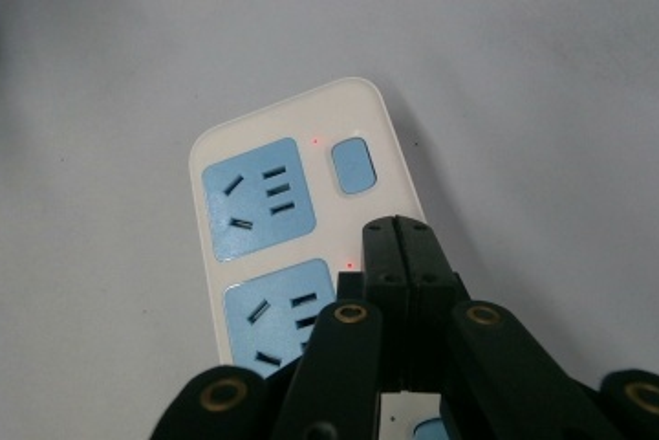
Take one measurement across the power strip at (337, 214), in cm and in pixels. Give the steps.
True size ~ 6.9 cm
Edges: (205, 263), (413, 187)
Apparent size = sqrt((413 - 205)**2 + (263 - 187)**2) = 221 px
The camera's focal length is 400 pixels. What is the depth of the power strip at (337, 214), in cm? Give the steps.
Depth = focal length * true size / apparent size = 400 * 6.9 / 221 = 12.5 cm
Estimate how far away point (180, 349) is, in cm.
15.1
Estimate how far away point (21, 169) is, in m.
0.193
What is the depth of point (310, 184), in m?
0.125
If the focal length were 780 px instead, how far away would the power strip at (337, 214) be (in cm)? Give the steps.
Depth = focal length * true size / apparent size = 780 * 6.9 / 221 = 24.4 cm
